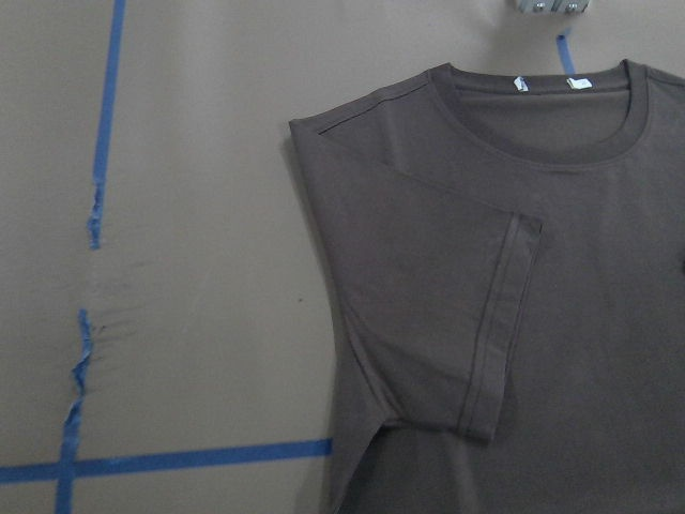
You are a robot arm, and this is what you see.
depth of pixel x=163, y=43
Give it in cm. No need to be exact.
approximately 43cm

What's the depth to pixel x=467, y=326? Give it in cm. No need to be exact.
approximately 34cm

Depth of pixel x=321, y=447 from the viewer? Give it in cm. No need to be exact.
approximately 30cm

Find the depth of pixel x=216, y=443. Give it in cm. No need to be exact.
approximately 30cm

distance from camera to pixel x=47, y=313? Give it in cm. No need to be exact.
approximately 33cm

